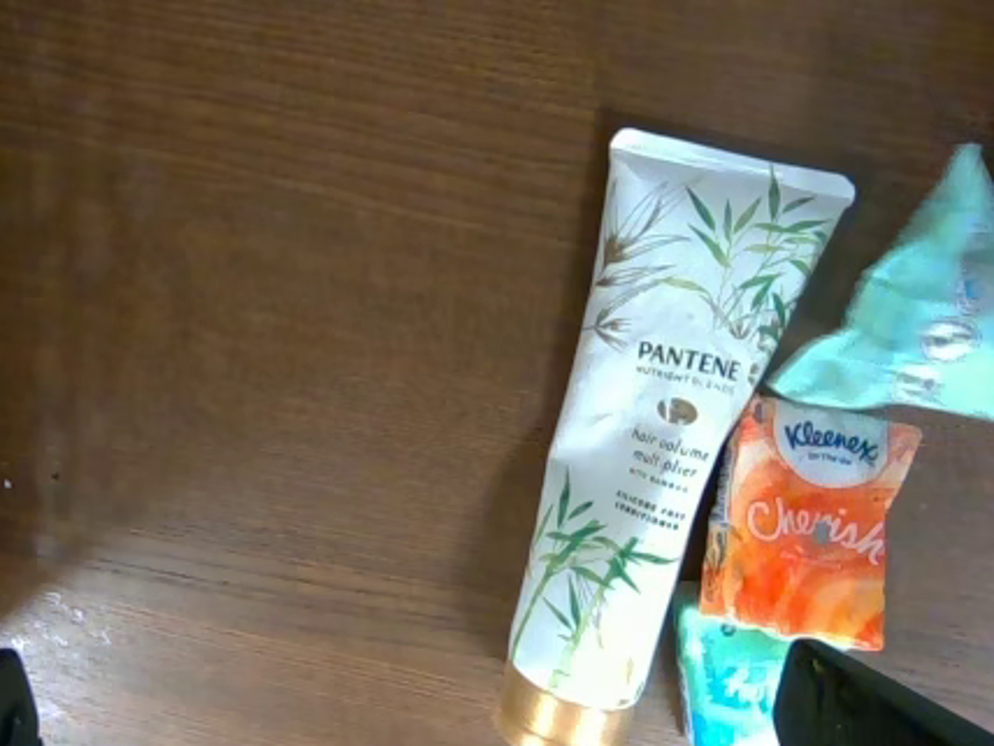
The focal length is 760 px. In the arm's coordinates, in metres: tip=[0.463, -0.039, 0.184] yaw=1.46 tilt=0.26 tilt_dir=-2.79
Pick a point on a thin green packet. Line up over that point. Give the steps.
Thin green packet: pixel (990, 298)
Going straight down, the gripper lands at: (470, 399)
Offset right in the picture ≈ 0.147 m
Offset up in the picture ≈ 0.043 m
Picture right, in the arm's axes = (cos(yaw), sin(yaw)) = (cos(1.46), sin(1.46)) = (0.111, 0.994)
Picture up, in the arm's axes = (-sin(yaw), cos(yaw)) = (-0.994, 0.111)
Move = offset right × picture right + offset up × picture up = 0.147 × (0.111, 0.994) + 0.043 × (-0.994, 0.111) = (-0.026, 0.151) m
Goal = tip + move = (0.463, -0.039) + (-0.026, 0.151) = (0.437, 0.112) m
Length of the move = √((-0.026)² + 0.151²) = 0.153 m
Lined up before moving (within 0.02 m)? 0.153 ≥ 0.02, so no
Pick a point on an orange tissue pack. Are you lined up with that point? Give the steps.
Orange tissue pack: pixel (818, 461)
Going straight down, the gripper lands at: (470, 399)
Offset right in the picture ≈ 0.113 m
Offset up in the picture ≈ -0.010 m
Picture right, in the arm's axes = (cos(yaw), sin(yaw)) = (cos(1.46), sin(1.46)) = (0.111, 0.994)
Picture up, in the arm's axes = (-sin(yaw), cos(yaw)) = (-0.994, 0.111)
Move = offset right × picture right + offset up × picture up = 0.113 × (0.111, 0.994) + (-0.010) × (-0.994, 0.111) = (0.022, 0.111) m
Goal = tip + move = (0.463, -0.039) + (0.022, 0.111) = (0.485, 0.072) m
Length of the move = √(0.022² + 0.111²) = 0.113 m
Lined up (within 0.02 m)? 0.113 ≥ 0.02, so no
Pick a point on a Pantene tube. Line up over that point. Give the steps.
Pantene tube: pixel (721, 219)
Going straight down, the gripper lands at: (470, 399)
Offset right in the picture ≈ 0.077 m
Offset up in the picture ≈ 0.064 m
Picture right, in the arm's axes = (cos(yaw), sin(yaw)) = (cos(1.46), sin(1.46)) = (0.111, 0.994)
Picture up, in the arm's axes = (-sin(yaw), cos(yaw)) = (-0.994, 0.111)
Move = offset right × picture right + offset up × picture up = 0.077 × (0.111, 0.994) + 0.064 × (-0.994, 0.111) = (-0.055, 0.084) m
Goal = tip + move = (0.463, -0.039) + (-0.055, 0.084) = (0.408, 0.045) m
Length of the move = √((-0.055)² + 0.084²) = 0.100 m
Lined up before moving (within 0.02 m)? 0.100 ≥ 0.02, so no
